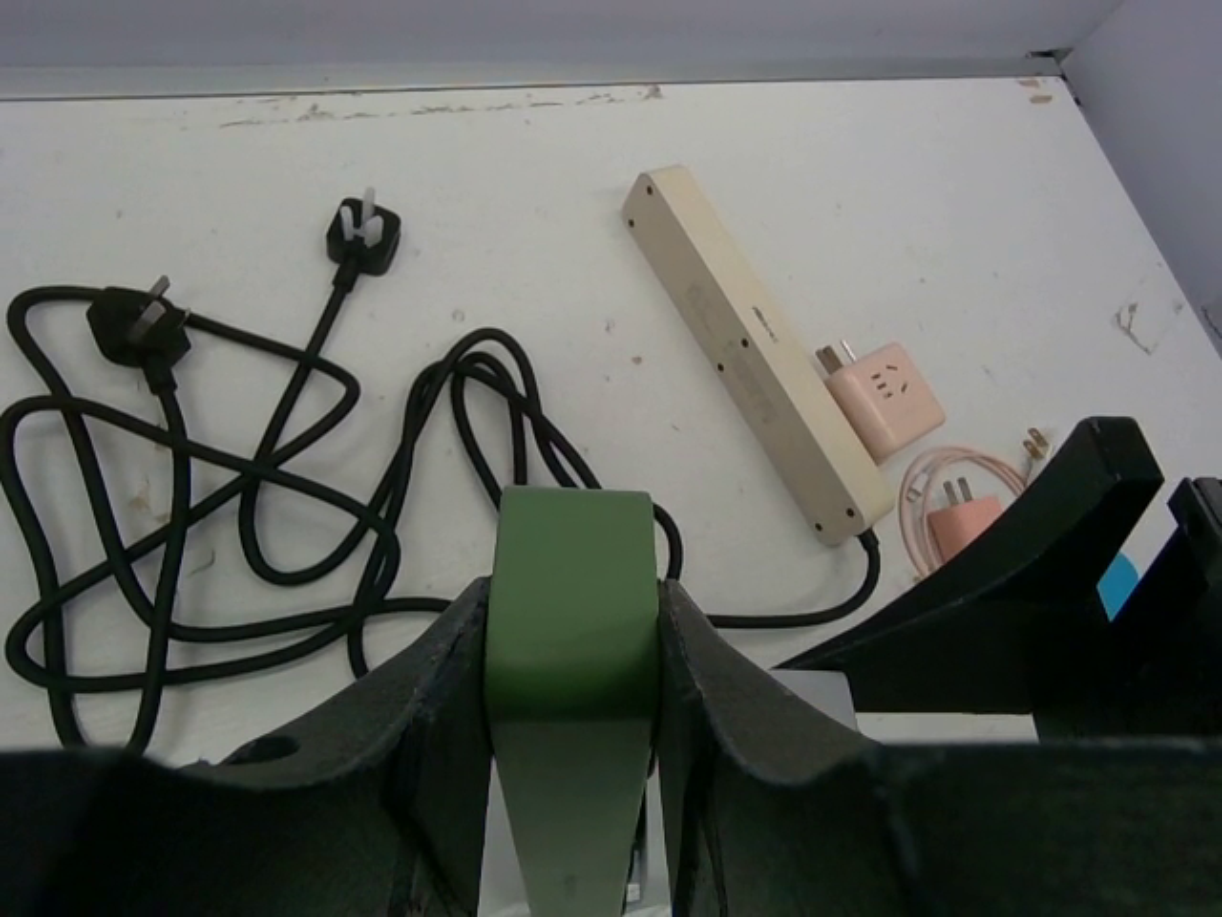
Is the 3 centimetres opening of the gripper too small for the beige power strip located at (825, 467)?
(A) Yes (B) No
(A) Yes
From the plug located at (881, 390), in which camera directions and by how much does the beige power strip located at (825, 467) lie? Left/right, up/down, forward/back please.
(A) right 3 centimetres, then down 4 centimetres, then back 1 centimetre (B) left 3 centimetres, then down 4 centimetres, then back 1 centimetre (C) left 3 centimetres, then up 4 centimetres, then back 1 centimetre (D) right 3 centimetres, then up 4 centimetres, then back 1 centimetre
(B) left 3 centimetres, then down 4 centimetres, then back 1 centimetre
